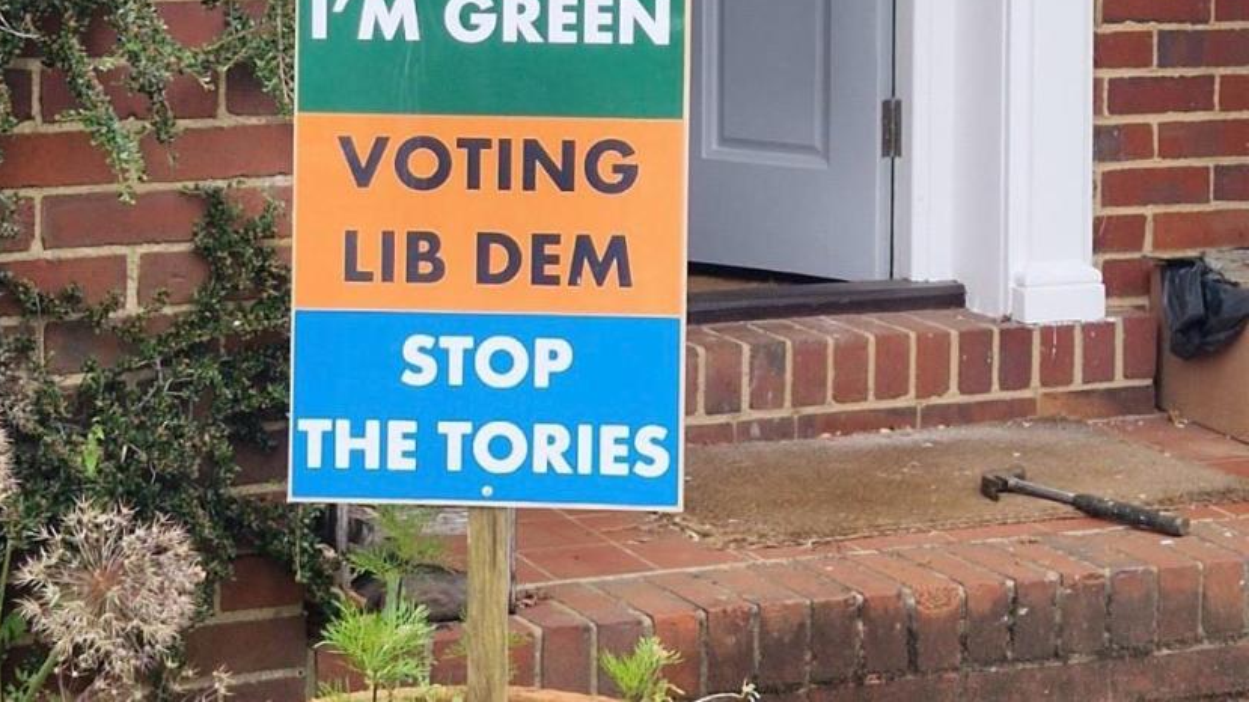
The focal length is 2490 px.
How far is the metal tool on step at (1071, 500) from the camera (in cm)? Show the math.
Opposite edges: (980, 479), (1188, 522)
Real span: about 38.9 cm
Span in pixels = sqrt((1188 - 980)^2 + (522 - 479)^2) = 212 px
Depth = focal length * real span / span in pixels = 2490 * 38.9 / 212 = 456.9 cm
